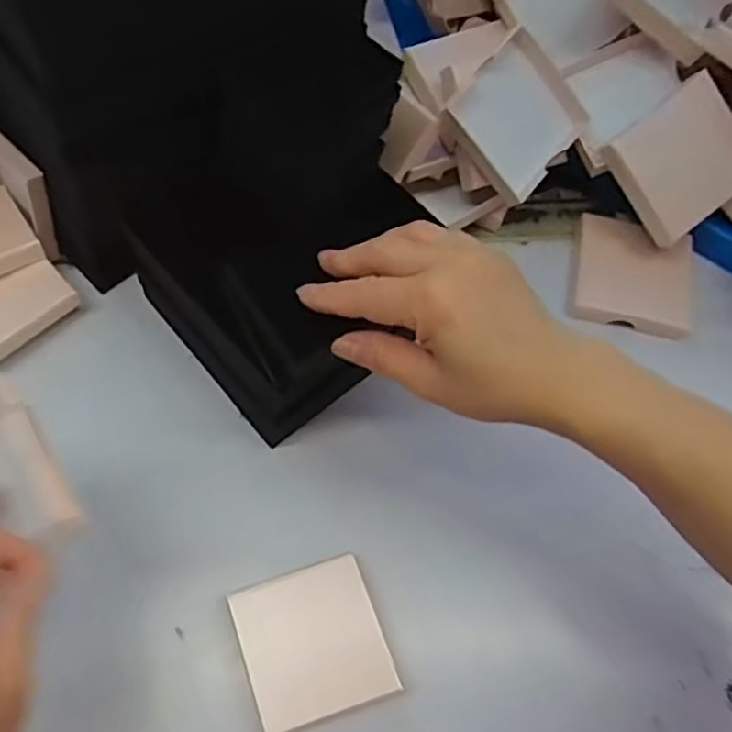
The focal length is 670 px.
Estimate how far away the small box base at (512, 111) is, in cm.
43.5
